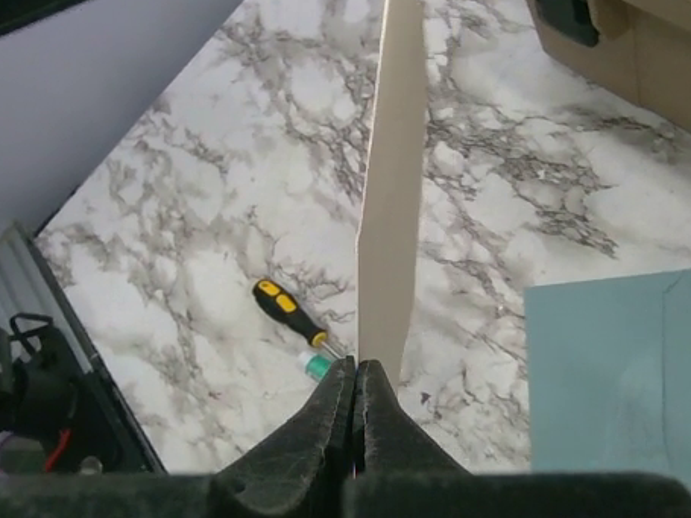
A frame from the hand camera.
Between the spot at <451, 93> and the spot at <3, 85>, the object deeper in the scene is the spot at <3, 85>.
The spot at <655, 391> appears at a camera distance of 36.5 centimetres.
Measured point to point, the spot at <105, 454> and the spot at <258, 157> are 32.4 centimetres apart.
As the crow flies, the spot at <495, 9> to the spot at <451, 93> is 9.3 centimetres.
